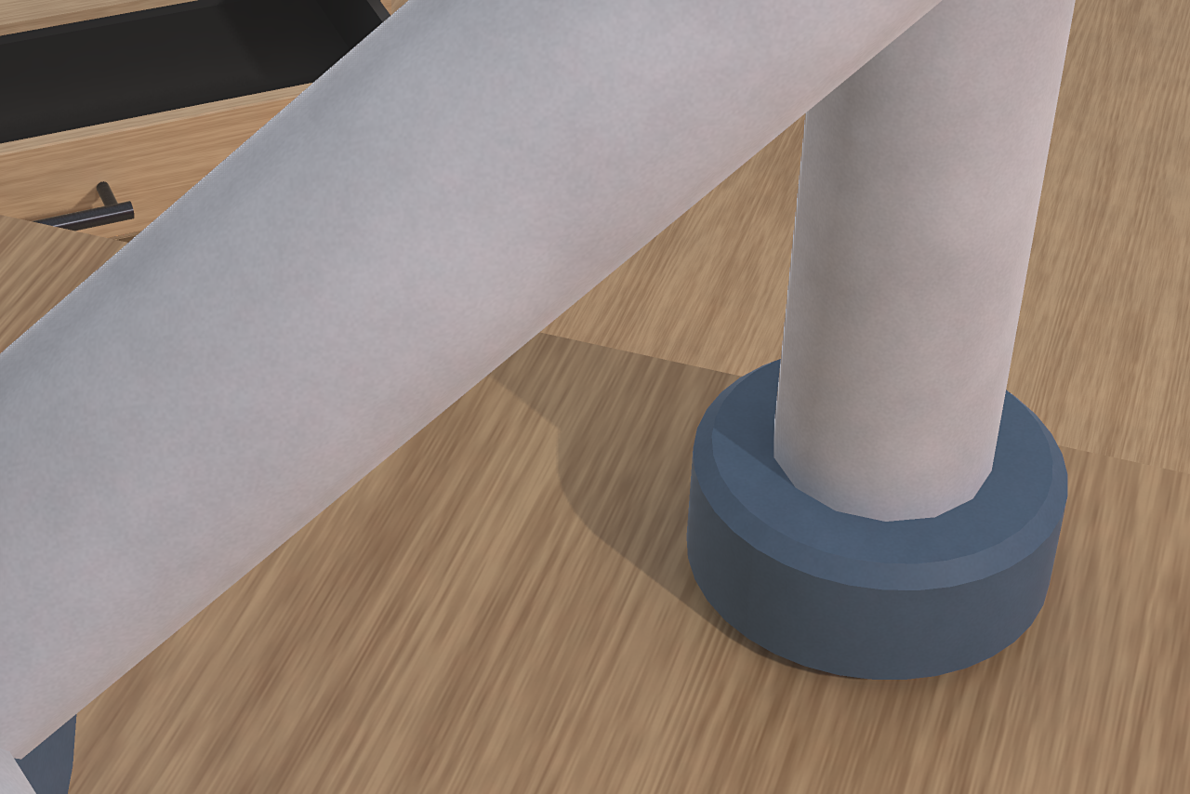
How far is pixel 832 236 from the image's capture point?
479 mm

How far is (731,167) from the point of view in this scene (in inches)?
13.55

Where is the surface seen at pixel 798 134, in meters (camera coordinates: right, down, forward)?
(0.192, -0.248, 2.233)

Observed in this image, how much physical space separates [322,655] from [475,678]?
35mm

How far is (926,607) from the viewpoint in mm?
508

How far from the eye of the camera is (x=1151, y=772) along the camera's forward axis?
19.97 inches

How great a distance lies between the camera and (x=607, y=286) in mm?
2032

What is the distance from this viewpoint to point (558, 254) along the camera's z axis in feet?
1.099

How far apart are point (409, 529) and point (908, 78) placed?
0.178 m

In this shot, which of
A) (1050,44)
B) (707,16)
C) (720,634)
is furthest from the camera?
(720,634)

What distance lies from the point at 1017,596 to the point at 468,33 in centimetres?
24.1

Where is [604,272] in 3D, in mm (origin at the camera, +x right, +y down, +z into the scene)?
(1, -18, 349)

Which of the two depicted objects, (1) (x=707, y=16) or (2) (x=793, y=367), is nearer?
(1) (x=707, y=16)

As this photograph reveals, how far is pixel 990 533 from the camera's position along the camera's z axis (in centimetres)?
51.3

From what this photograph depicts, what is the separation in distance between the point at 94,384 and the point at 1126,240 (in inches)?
73.24

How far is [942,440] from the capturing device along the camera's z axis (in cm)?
50.3

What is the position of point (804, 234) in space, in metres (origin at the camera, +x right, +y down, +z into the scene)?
(0.043, -0.034, 0.489)

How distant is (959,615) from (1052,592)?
0.153 feet

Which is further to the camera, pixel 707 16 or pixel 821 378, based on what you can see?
pixel 821 378

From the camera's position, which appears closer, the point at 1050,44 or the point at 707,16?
the point at 707,16

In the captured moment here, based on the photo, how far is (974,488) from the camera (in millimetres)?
520

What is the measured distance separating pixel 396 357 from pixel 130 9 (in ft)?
4.065

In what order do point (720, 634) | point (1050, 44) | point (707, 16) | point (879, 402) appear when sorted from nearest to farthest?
point (707, 16), point (1050, 44), point (879, 402), point (720, 634)
